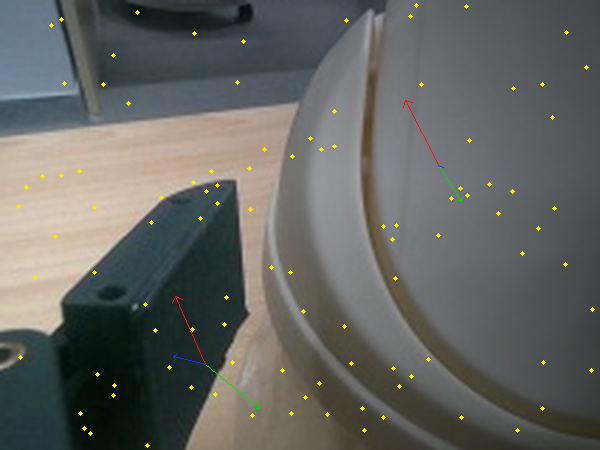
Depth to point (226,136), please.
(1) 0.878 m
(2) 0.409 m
2
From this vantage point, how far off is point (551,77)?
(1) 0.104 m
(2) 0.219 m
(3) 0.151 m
1
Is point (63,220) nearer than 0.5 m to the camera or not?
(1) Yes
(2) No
1
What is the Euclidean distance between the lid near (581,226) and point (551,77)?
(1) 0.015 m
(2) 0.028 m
2
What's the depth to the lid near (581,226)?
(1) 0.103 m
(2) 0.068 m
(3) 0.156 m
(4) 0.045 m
1
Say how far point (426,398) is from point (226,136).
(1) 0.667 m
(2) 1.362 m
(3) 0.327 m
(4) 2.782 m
3
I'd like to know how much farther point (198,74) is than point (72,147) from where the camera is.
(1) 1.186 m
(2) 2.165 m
1
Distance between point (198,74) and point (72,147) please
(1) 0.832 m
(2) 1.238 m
2
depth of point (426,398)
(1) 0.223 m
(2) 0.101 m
2
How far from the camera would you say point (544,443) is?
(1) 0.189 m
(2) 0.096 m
2
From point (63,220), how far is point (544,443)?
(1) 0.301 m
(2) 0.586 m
1
